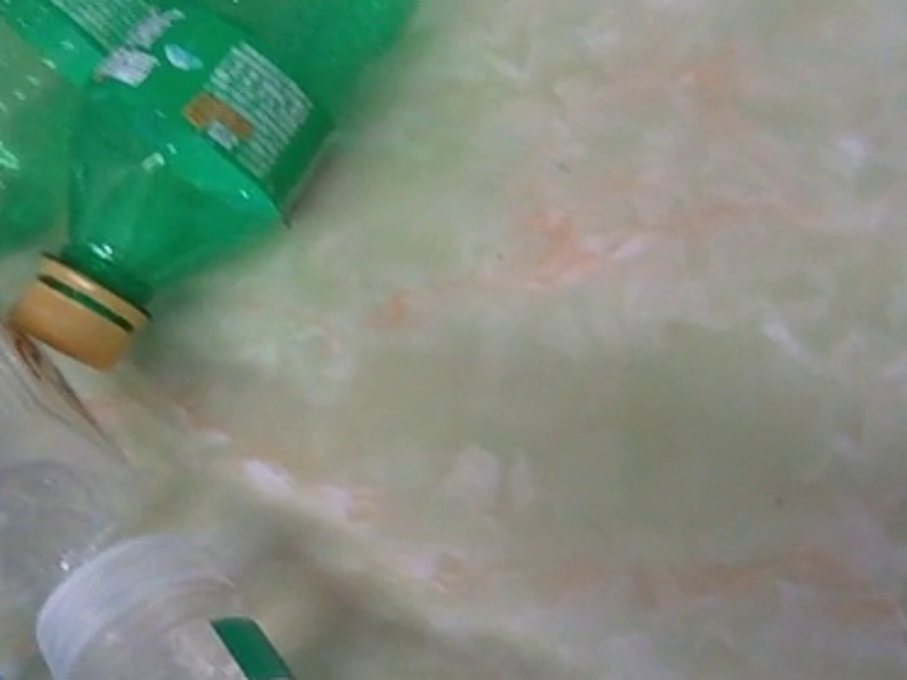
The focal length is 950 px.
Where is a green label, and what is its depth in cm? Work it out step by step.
Position in the image: (196, 64)
Endpoints: (195, 133), (255, 47)
Size in the image = √((255 − 195)² + (133 − 47)²) = 105 px
Real size ≈ 2.8 cm
Distance = focal length × real size ÷ size in the image = 950 × 2.8 ÷ 105 = 25.3 cm
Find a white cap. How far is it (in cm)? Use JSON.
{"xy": [157, 569], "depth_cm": 20.6}
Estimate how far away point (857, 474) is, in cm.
23.2
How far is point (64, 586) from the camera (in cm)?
20.5
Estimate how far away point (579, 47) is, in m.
0.305
